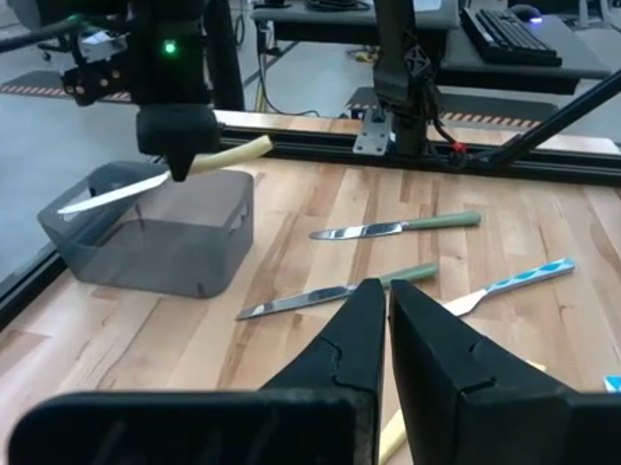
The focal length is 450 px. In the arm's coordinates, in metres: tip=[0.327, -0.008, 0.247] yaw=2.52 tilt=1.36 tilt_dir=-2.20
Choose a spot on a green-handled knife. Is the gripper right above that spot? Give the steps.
Green-handled knife: pixel (423, 271)
Going straight down, the gripper lands: below the image
Error right in the image ≈ 0.079 m
Error up in the image ≈ 0.304 m
Image right, in the arm's axes = (cos(yaw), sin(yaw)) = (cos(2.52), sin(2.52)) = (-0.813, 0.582)
Image up, in the arm's axes = (-sin(yaw), cos(yaw)) = (-0.582, -0.813)
Move = error right × image right + error up × image up = 0.079 × (-0.813, 0.582) + 0.304 × (-0.582, -0.813) = (-0.241, -0.201) m
New position = tip + move = (0.327, -0.008) + (-0.241, -0.201) = (0.086, -0.209) m
Distance to move = √((-0.241)² + (-0.201)²) = 0.314 m
Lined up (within 0.02 m)? 0.314 ≥ 0.02, so no
